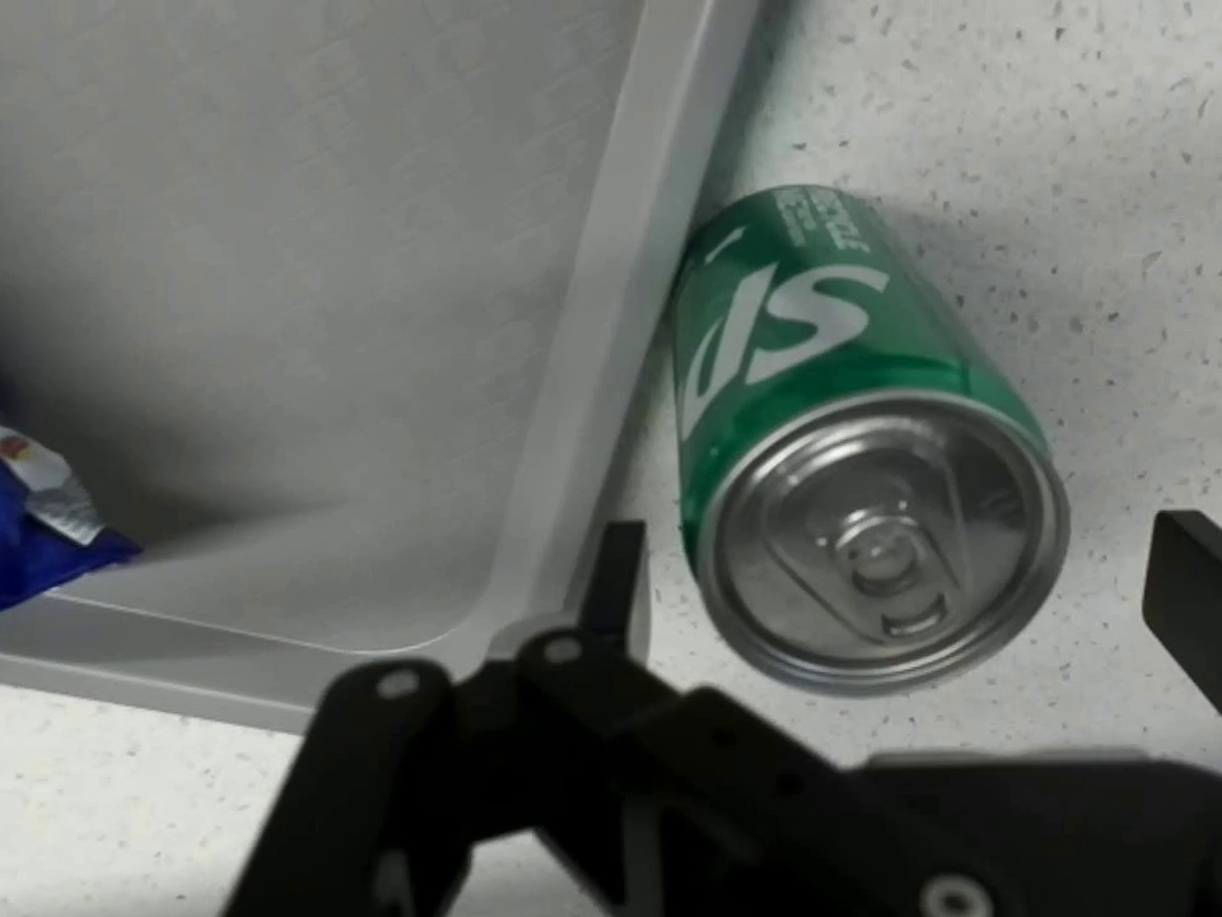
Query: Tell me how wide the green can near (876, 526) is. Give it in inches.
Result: 1.9 inches
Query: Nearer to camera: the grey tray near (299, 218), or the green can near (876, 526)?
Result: The green can
